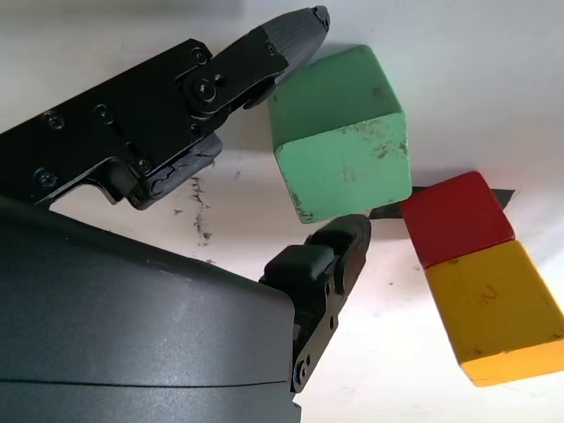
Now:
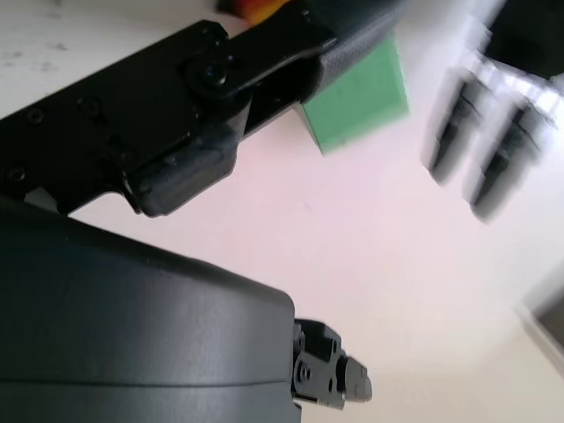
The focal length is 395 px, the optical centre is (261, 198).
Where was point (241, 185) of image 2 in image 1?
[389, 339]
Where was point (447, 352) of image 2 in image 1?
out of view
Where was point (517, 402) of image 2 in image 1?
out of view
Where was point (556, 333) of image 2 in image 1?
out of view
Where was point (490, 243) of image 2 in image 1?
out of view
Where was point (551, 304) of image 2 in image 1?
out of view
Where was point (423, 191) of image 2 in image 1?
out of view
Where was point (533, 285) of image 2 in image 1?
out of view
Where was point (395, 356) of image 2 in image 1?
out of view
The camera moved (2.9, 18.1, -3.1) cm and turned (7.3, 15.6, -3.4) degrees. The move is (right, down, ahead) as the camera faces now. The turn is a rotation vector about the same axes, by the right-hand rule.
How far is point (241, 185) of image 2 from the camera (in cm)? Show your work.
In image 1: (389, 339)
Lens distortion: small
Without the rotation = (389, 339) rotated by (-7.3, -15.6, 3.4) degrees = (271, 395)
Shift in y = 395 - 185 = 210 px
Pixels from centre = 395 - 198 = 197 px
Depth = (focal length · move down - pixels from centre · move ahead) / shift = (395 · 18.1 - 197 · (-3.1)) / 210 = (7149.5 - (-610.7)) / 210 = 7760.2 / 210 = 37.0 cm
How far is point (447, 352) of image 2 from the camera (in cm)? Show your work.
In image 1: out of view, so can't triangulate
Estimated depth ≈ 64.2 cm
